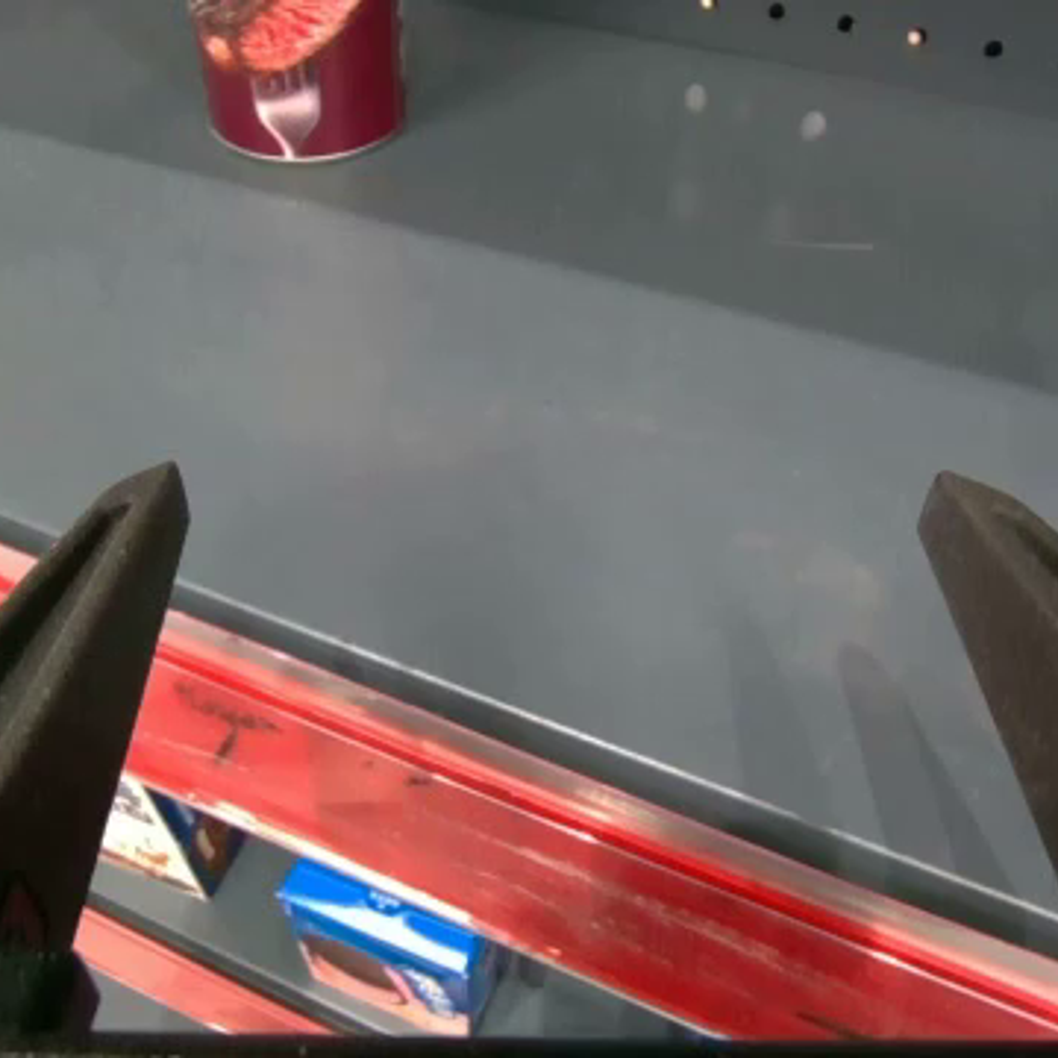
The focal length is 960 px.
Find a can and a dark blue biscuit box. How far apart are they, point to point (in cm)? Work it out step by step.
Can: pixel (304, 77), depth ≈ 27.4 cm
Dark blue biscuit box: pixel (389, 953), depth ≈ 43.3 cm
Difference across the image ≈ 32.1 cm
Depth difference = 43.3 − 27.4 = 15.9 cm
Distance = √(difference across the image² + depth difference²) = √(32.1² + 15.9²) = 35.8 cm
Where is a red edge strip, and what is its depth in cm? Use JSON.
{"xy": [668, 912], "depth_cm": 16.7}
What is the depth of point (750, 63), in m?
0.342
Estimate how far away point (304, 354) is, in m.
0.235
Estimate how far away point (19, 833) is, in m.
0.074
